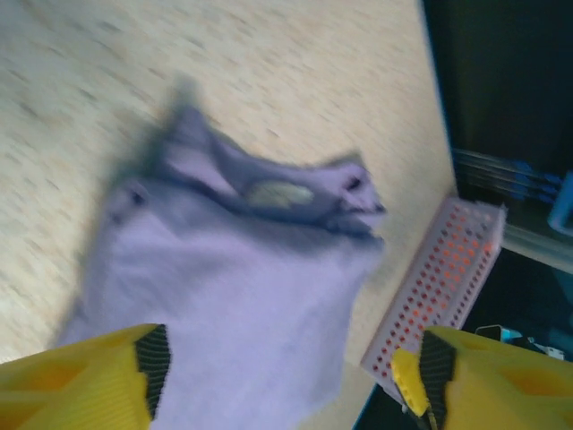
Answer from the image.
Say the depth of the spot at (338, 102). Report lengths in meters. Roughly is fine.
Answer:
About 0.25 meters
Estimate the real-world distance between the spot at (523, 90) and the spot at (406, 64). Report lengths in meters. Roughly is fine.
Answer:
About 0.14 meters
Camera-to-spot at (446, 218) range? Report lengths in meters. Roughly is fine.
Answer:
About 0.55 meters
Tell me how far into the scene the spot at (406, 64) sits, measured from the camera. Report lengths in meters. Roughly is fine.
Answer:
About 0.30 meters
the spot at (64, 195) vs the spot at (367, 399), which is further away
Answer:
The spot at (367, 399)
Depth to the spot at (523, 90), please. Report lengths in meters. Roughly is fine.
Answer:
About 0.34 meters
